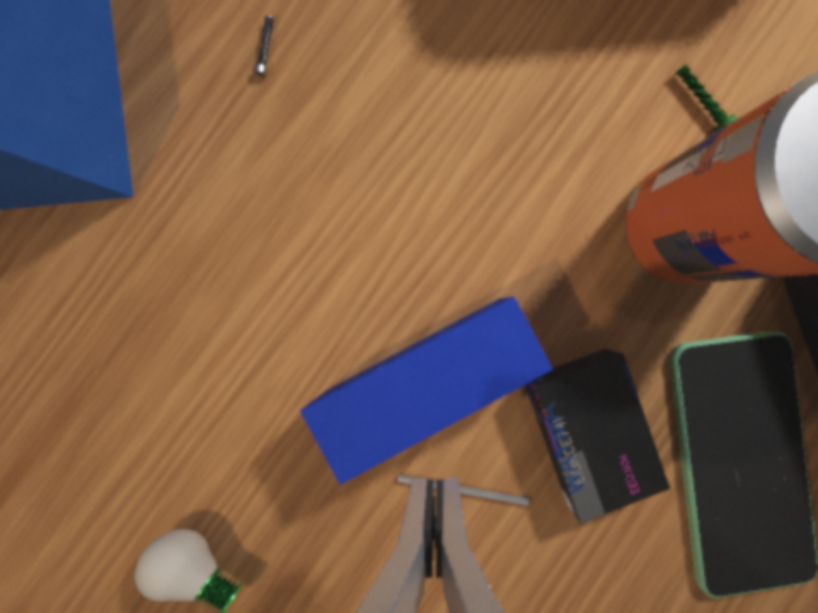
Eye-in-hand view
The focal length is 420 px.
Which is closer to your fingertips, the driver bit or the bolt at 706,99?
Nearer: the driver bit
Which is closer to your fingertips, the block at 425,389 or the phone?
Nearer: the block
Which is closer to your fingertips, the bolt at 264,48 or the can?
Nearer: the can
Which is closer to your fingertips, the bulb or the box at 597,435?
Nearer: the box
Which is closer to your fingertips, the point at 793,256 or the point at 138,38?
Nearer: the point at 793,256
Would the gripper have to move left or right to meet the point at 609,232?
The point at 609,232? right.
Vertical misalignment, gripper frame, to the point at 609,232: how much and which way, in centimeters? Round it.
Estimate: 9 cm up.
